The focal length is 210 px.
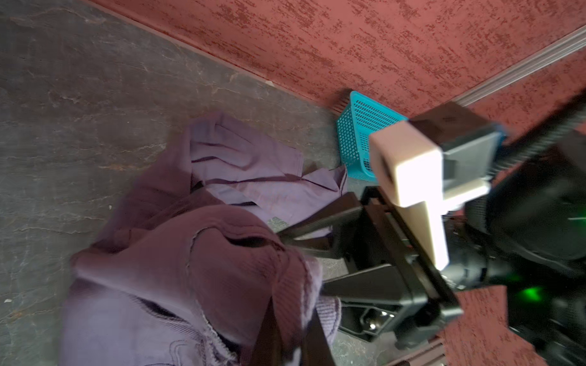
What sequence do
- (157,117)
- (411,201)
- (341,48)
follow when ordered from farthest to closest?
(341,48), (157,117), (411,201)

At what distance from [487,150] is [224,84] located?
55.4cm

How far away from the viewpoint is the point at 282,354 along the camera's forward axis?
0.069m

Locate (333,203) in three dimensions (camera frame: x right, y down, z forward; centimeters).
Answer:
(3.5, 1.6, 18.6)

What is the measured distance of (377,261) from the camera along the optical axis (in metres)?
0.168

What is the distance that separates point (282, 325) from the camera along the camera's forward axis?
0.072m

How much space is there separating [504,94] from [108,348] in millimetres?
1047

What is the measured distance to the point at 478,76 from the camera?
0.677 metres

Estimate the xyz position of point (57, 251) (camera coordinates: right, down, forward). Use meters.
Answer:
(-0.334, 0.092, 0.300)

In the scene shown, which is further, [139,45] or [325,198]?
[325,198]

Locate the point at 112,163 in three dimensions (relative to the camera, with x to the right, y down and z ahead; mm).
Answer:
(-311, -32, 364)

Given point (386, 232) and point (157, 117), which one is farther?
point (157, 117)

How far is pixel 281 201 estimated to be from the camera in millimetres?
533

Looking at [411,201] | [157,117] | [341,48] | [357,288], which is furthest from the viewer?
[341,48]

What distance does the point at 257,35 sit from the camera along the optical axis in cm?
51.5

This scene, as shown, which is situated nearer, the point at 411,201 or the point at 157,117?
the point at 411,201

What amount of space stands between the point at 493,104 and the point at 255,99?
760 mm

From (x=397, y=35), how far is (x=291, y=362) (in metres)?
0.659

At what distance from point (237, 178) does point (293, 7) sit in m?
0.369

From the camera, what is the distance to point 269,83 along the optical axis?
2.039 feet

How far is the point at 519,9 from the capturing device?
489 millimetres

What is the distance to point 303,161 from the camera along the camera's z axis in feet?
2.017

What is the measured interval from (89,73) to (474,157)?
1.838ft
